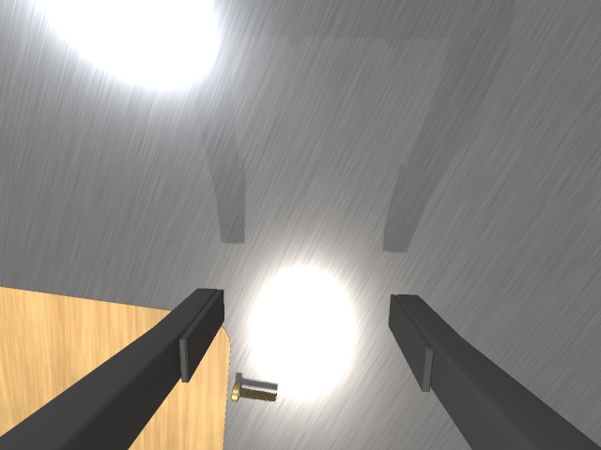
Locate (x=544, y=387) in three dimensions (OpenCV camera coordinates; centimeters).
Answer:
(12.7, 8.5, 15.3)

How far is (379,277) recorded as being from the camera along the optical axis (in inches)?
5.76

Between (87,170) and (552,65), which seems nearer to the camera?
(552,65)

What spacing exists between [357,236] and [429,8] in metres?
0.101

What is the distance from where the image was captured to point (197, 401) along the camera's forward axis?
0.551 feet

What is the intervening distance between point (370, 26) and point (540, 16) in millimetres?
68

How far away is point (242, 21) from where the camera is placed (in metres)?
0.126

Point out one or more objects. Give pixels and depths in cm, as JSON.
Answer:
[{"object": "bolt", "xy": [251, 394], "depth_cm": 15.8}]

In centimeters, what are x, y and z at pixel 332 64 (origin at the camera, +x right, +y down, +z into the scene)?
(1.4, -7.0, 12.8)

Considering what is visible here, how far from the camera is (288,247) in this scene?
146 millimetres

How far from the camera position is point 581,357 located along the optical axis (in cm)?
14.9

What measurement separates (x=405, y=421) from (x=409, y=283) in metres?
0.082

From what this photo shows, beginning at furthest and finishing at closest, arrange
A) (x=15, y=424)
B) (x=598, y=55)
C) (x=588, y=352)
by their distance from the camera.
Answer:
(x=15, y=424) → (x=588, y=352) → (x=598, y=55)

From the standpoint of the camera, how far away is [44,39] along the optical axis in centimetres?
13.3

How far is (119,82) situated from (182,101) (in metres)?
0.030

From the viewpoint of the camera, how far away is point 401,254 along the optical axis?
143 millimetres

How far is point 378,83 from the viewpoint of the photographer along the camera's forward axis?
128 mm

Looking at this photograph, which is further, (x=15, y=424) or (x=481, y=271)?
(x=15, y=424)
